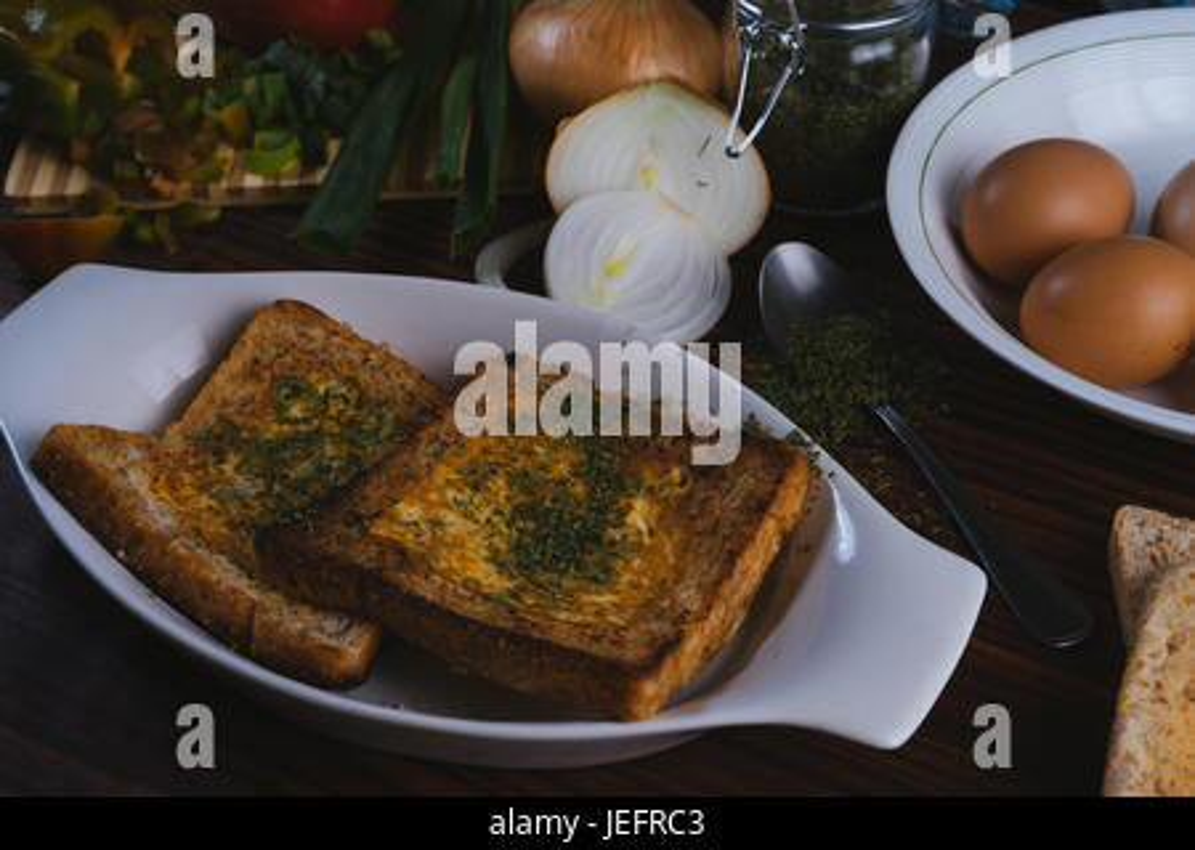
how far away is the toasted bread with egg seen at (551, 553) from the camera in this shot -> roughly 0.465 meters
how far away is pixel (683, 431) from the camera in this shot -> roughly 0.493 meters
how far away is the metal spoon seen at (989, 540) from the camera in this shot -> roughly 0.501 meters
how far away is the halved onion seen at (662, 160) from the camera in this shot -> roughly 0.593 meters
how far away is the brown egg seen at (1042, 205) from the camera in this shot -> roughly 0.555 meters
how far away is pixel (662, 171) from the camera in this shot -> roughly 0.592 meters
